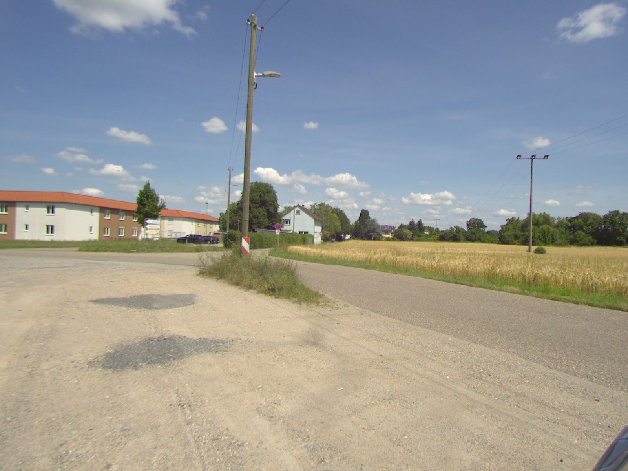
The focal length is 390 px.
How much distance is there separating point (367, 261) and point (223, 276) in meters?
8.29

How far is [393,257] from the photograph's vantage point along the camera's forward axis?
18.3 m

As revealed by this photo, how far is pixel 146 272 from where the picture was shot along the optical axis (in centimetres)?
1447

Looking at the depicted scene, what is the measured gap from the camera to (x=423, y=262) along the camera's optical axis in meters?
16.0

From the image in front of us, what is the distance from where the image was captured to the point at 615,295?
28.4 feet

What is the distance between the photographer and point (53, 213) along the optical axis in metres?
57.1

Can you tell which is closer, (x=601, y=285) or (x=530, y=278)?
(x=601, y=285)

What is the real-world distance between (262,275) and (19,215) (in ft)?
209

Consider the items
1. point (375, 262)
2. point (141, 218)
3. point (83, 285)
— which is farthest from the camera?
point (141, 218)

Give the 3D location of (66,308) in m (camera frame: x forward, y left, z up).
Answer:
(7.34, 4.53, -1.29)

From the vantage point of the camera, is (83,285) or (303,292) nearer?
(303,292)

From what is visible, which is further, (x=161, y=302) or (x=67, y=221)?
(x=67, y=221)

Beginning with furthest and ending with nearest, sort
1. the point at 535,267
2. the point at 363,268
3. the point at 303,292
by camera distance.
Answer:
the point at 363,268
the point at 535,267
the point at 303,292

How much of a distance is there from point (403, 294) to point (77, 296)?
292 inches

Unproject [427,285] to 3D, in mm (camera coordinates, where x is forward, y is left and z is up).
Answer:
(10700, -3143, -1320)

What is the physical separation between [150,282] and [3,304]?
11.9 feet

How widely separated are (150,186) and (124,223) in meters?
36.5

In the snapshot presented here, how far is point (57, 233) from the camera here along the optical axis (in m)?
57.1

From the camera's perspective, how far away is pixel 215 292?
31.3 ft

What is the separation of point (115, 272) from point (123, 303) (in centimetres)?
723

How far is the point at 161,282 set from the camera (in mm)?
11539

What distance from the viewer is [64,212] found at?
57.0 meters

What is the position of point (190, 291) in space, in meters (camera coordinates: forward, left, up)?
(9.68, 3.01, -1.32)
